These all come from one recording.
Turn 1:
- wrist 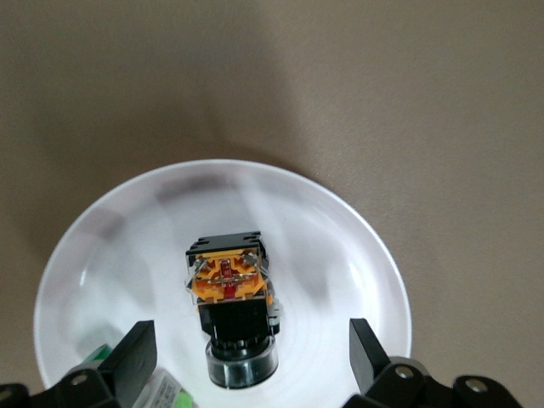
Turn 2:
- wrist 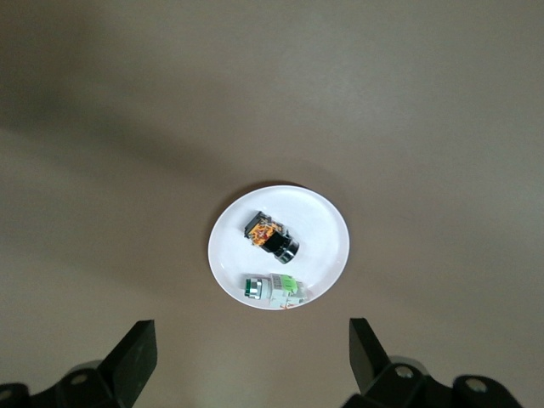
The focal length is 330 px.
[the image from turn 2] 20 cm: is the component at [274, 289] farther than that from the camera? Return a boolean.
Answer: True
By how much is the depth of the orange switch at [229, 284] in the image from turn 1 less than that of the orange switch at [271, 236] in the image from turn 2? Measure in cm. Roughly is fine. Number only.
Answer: 26
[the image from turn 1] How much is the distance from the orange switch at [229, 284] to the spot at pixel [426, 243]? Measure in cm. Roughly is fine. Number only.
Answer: 10
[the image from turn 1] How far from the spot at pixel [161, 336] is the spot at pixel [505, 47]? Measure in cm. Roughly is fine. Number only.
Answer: 22
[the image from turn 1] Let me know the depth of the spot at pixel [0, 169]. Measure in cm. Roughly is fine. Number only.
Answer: 16
